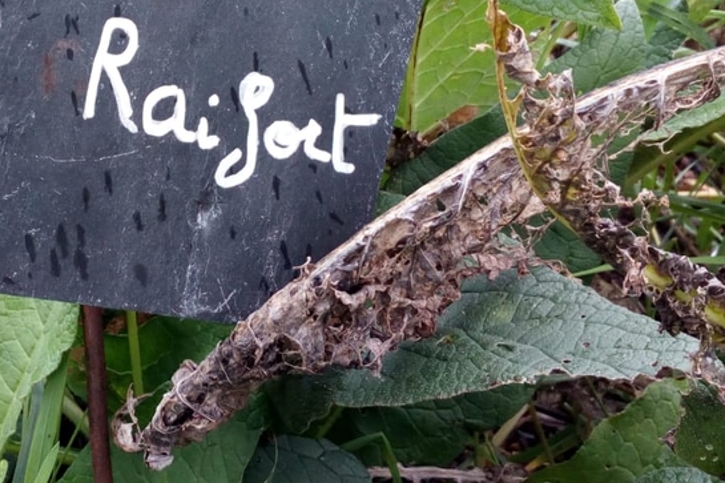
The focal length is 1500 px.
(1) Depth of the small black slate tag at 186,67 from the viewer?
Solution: About 0.346 m.
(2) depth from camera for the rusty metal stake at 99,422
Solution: About 0.362 m.
